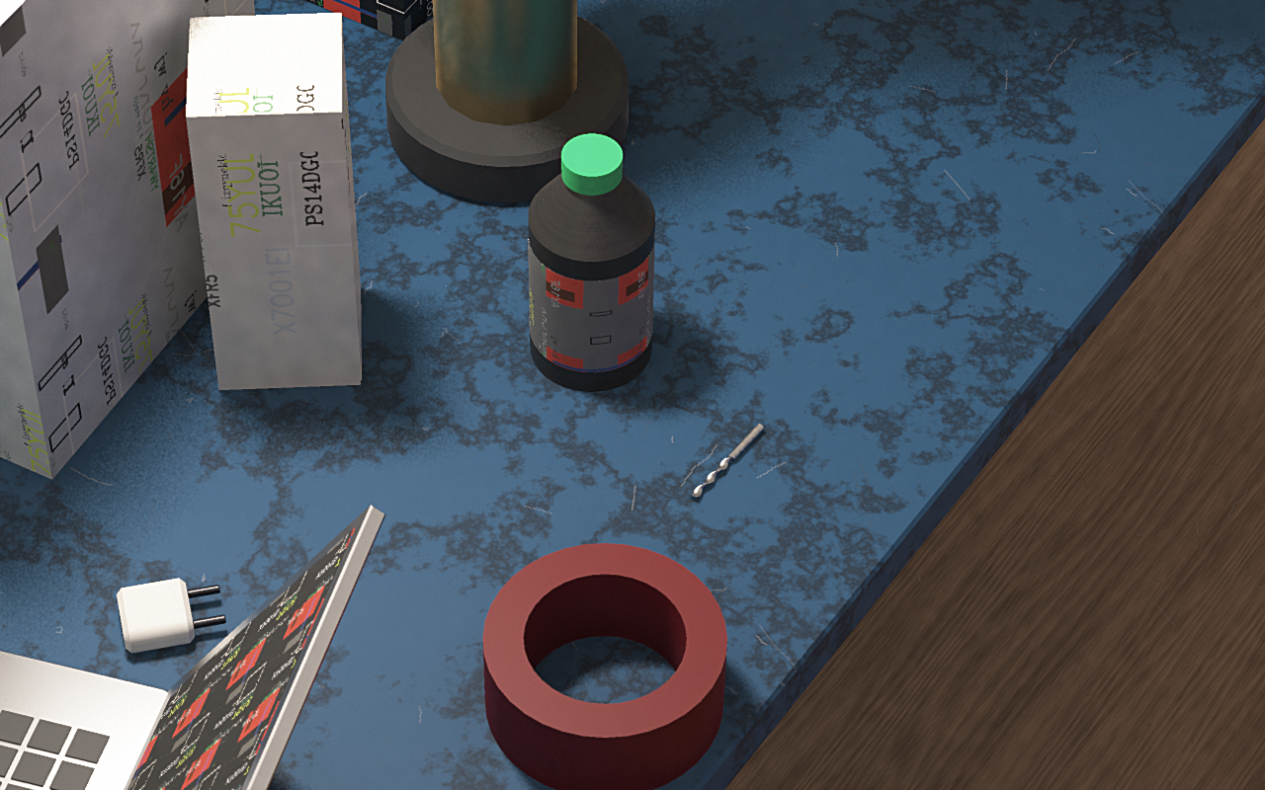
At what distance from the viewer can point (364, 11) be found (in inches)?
74.23

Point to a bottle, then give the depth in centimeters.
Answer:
(591, 271), 164.2 centimeters

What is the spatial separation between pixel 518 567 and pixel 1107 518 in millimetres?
978

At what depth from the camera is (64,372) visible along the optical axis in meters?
1.634

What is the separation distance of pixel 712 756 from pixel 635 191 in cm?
28.9

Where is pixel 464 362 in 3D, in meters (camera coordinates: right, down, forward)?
(-0.087, -0.017, 1.721)

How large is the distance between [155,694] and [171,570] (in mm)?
86

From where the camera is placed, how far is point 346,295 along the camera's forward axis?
165.9 cm

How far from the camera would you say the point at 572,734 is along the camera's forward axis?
1.506 meters

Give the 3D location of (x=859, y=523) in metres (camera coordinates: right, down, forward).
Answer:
(0.113, 0.064, 1.653)

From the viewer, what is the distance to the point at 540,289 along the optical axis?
167.1cm

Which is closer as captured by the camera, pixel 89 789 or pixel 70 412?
pixel 89 789

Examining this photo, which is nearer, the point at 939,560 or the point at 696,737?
the point at 696,737

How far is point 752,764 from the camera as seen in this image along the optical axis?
2.361m

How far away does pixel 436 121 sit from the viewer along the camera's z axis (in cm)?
179.1

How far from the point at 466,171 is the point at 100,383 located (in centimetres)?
23.9

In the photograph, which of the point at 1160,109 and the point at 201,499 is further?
the point at 1160,109

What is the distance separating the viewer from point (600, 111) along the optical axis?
179.8 centimetres
